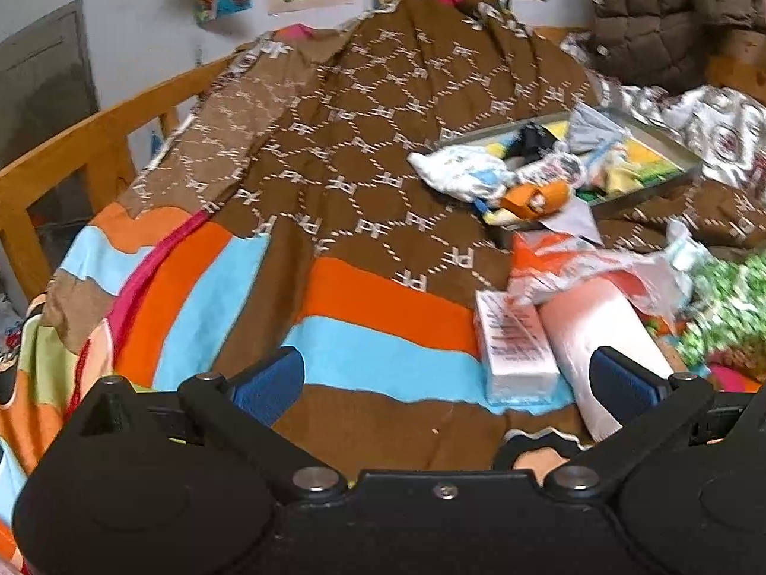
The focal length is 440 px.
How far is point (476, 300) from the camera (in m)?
0.393
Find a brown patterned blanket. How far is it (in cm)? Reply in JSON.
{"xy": [383, 119], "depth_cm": 66.1}
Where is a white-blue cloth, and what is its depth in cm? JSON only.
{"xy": [460, 175], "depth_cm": 57.2}
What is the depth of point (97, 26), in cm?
103.4
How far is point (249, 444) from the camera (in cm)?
6.6
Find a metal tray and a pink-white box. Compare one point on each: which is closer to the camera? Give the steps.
Metal tray: pixel (655, 184), depth ≈ 56.9 cm
Pink-white box: pixel (516, 338), depth ≈ 35.1 cm
Depths: 35.1 < 56.9
Answer: pink-white box
